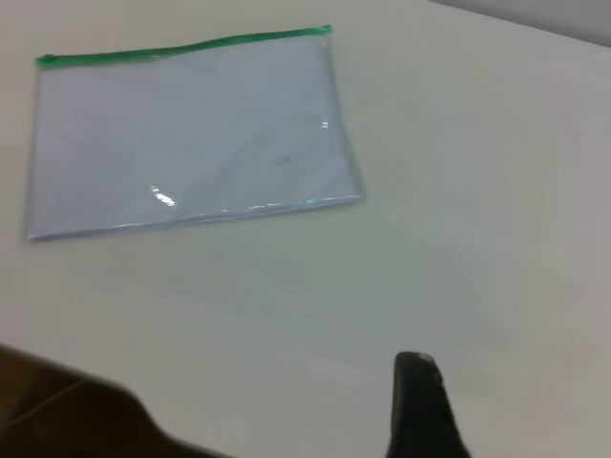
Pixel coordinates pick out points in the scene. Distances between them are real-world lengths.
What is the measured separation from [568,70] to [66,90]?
50.5 cm

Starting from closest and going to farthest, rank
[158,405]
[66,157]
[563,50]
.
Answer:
[158,405] < [66,157] < [563,50]

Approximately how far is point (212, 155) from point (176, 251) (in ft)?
0.338

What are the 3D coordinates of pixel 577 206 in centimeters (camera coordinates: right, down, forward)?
(24.5, -2.4, 52.1)

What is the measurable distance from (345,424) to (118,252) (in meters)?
0.224

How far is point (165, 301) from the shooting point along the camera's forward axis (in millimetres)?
454

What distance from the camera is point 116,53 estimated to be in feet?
1.925

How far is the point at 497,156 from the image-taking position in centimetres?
54.4

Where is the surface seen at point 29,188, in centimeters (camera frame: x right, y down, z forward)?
(-23.3, -3.9, 50.4)

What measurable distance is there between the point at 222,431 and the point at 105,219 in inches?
8.00

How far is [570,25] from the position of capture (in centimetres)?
64.1

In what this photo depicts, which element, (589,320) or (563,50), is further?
(563,50)

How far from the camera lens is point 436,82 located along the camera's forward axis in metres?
0.589

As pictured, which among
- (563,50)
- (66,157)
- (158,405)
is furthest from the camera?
(563,50)

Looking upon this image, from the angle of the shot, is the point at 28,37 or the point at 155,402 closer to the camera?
the point at 155,402

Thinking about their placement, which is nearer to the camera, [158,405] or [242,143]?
[158,405]

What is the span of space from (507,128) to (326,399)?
12.55 inches

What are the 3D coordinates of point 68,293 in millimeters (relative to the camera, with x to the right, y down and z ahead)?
(-180, 46, 454)

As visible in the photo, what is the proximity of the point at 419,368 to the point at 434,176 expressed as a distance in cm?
43.3

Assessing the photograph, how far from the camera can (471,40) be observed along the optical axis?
625 millimetres

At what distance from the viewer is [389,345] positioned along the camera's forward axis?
44.5cm

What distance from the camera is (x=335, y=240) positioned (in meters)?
0.490

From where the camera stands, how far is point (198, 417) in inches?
16.16
